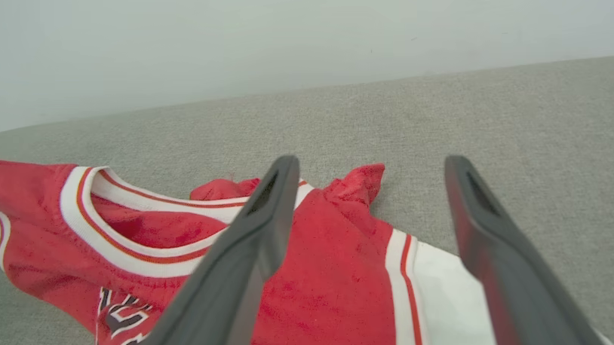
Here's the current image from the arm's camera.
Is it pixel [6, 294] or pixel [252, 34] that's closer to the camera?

Pixel [6, 294].

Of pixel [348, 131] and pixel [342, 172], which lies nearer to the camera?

Pixel [342, 172].

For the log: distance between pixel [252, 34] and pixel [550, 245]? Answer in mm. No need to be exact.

Around 533 mm.

